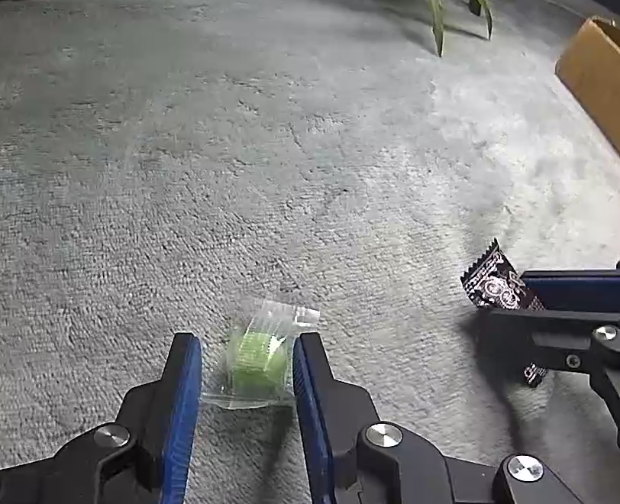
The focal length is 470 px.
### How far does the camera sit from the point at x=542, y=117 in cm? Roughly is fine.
28 centimetres

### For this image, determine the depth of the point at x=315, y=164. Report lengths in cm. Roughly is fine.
19 centimetres

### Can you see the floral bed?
no

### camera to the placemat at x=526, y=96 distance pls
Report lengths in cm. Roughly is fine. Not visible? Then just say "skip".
skip

